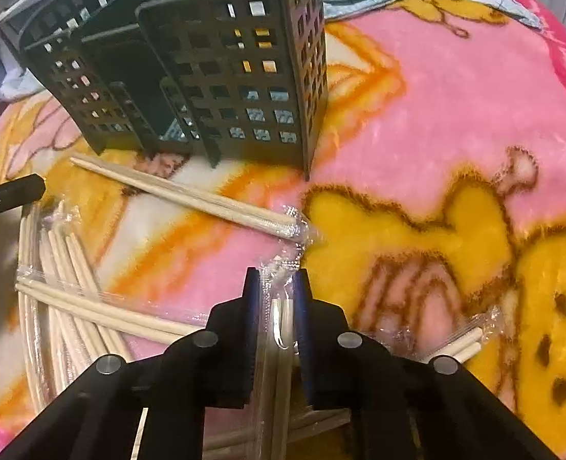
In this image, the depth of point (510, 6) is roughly 231 millimetres.
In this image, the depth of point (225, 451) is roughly 105 millimetres.
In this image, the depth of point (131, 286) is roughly 158 millimetres.
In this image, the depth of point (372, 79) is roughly 198 millimetres.
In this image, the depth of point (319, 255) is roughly 151 millimetres.
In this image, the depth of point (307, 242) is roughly 153 millimetres.
